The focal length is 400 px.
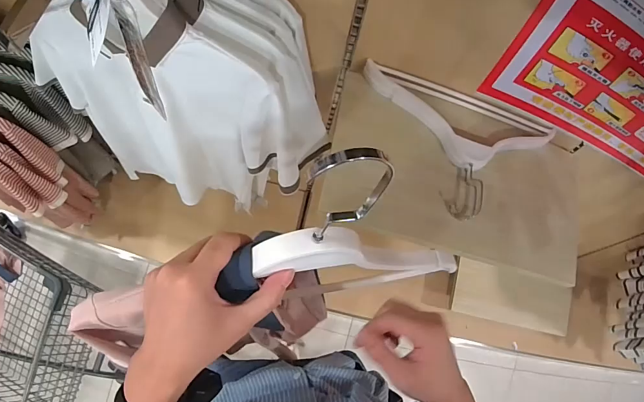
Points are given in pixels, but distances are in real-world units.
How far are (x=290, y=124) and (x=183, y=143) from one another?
287mm

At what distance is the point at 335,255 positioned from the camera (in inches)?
12.52

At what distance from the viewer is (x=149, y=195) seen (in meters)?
1.404

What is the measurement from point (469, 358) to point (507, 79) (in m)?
1.169

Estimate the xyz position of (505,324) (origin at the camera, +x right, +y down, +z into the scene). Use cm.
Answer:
(72.6, 44.6, 136.1)

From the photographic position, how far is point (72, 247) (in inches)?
55.61

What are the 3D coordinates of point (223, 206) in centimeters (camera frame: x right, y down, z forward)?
(-35.4, 1.9, 139.7)

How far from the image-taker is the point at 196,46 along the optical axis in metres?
0.473

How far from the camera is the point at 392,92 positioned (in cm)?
75.3

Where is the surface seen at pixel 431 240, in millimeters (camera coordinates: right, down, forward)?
(197, 68, 686)

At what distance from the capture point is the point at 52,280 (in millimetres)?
599

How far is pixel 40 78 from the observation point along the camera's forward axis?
2.030 ft

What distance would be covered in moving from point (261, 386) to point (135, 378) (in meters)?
0.274

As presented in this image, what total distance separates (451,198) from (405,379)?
0.467 m

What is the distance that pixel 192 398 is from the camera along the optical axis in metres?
0.316

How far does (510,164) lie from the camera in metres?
0.741

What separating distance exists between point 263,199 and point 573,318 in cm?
140.8

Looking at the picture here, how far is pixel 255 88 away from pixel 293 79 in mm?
92
